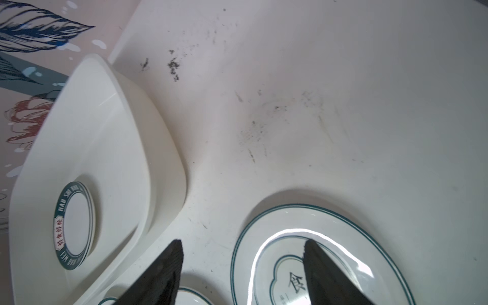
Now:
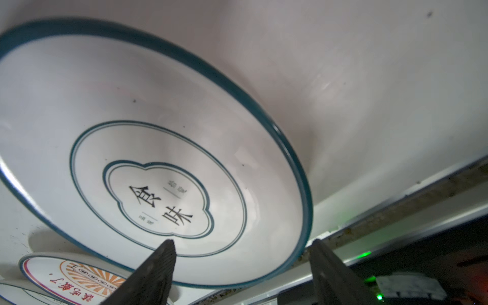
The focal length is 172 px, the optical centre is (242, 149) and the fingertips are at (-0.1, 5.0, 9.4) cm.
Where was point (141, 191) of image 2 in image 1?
[295, 278]
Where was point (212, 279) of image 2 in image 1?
out of view
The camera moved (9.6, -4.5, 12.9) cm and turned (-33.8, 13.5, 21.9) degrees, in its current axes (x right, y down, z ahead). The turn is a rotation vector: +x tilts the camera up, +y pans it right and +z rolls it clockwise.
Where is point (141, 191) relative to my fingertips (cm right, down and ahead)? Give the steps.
Match in image 1: (295, 278)
Lens distortion: small
Without the rotation = (295, 278) rotated by (33.8, -13.5, -21.9) degrees = (265, 142)
Shift in x = 265 - 141 = 124 px
Pixels from centre = 265 - 242 = 23 px
Depth = (focal length · move right - pixels from centre · move ahead) / shift = (172 · 9.6 - 23 · 12.9) / 124 = (1651.2 - 296.7) / 124 = 1354.5 / 124 = 10.9 cm
Right of the camera ≈ -6.5 cm
Down from the camera ≈ 2.4 cm
Offset = (right, down, depth) - fingertips = (-6.5, 2.4, 10.9) - (-0.1, 5.0, 9.4) = (-6.4, -2.6, 1.5) cm
Is that point where the fingertips would close? no
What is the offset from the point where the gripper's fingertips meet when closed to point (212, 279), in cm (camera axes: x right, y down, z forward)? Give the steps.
Match in image 1: out of view, so can't triangulate
Estimated depth ≈ 14.8 cm
Right of the camera ≈ -2.6 cm
Down from the camera ≈ 10.5 cm
Offset = (right, down, depth) - fingertips = (-2.6, 10.5, 14.8) - (-0.1, 5.0, 9.4) = (-2.5, 5.5, 5.4) cm
Is that point where the fingertips would close? no
